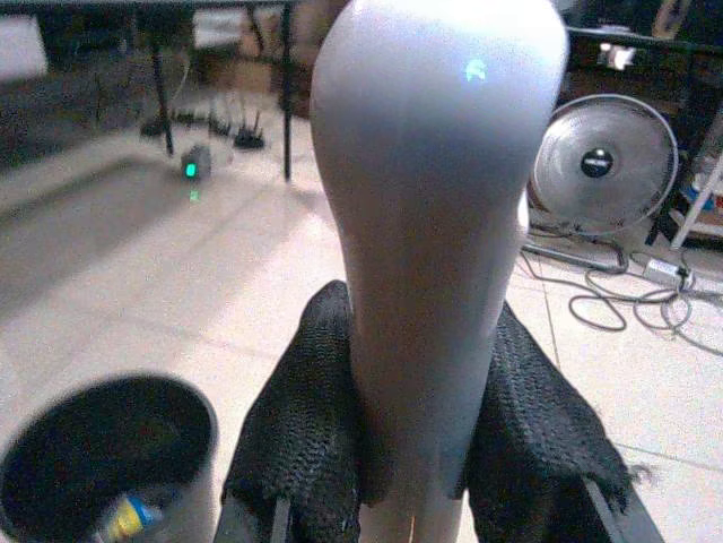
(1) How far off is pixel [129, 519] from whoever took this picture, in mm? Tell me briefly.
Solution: About 641 millimeters.
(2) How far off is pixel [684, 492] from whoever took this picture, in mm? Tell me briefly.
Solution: About 797 millimeters.
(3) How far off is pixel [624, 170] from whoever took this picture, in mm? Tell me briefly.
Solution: About 1277 millimeters.
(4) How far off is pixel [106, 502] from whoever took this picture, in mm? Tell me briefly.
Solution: About 638 millimeters.
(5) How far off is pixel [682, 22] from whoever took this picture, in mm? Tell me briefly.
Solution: About 1206 millimeters.
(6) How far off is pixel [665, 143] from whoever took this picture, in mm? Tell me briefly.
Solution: About 1244 millimeters.
